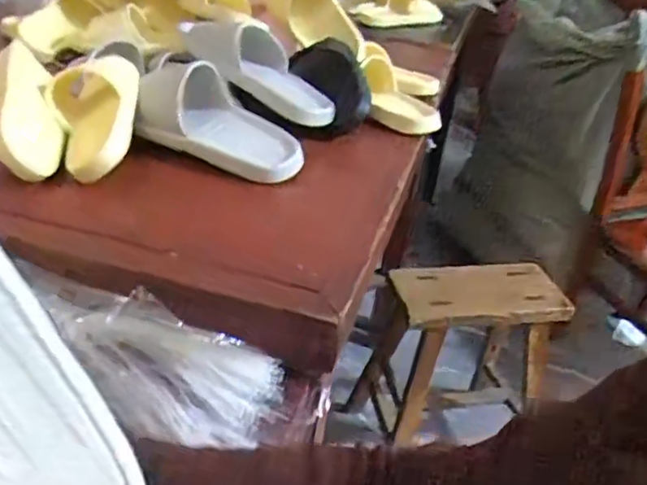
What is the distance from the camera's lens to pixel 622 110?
1420 mm

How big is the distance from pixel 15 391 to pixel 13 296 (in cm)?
4.5

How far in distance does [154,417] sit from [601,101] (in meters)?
1.603

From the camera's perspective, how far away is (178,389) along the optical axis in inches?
20.29

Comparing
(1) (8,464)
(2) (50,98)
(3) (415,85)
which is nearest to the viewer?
(1) (8,464)

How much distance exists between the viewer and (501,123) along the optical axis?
1775 millimetres

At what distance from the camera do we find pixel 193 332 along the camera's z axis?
53.8cm

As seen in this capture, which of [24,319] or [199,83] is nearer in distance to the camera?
[24,319]

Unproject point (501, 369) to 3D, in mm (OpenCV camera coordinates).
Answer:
(467, 331, 1549)

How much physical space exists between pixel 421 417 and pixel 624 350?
813 millimetres

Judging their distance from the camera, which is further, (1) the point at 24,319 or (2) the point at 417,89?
(2) the point at 417,89

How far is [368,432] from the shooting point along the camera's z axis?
1480mm

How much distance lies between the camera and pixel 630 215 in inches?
65.33

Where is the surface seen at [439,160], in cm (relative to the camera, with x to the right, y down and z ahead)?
(36.3, -25.6, 185.8)

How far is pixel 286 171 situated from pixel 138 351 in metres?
0.281

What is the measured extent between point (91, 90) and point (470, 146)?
1.298 meters

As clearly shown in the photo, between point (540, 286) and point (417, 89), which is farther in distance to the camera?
point (540, 286)

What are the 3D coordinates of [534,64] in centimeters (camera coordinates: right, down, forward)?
(58.2, -49.0, 163.3)

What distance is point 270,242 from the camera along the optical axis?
2.929 feet

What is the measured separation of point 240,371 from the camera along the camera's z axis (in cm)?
52.8

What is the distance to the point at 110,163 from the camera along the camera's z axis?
643 mm

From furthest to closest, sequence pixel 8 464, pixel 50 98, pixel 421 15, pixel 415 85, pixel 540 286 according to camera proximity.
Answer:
pixel 421 15 > pixel 540 286 > pixel 415 85 > pixel 50 98 > pixel 8 464

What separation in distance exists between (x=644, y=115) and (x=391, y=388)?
0.922 metres
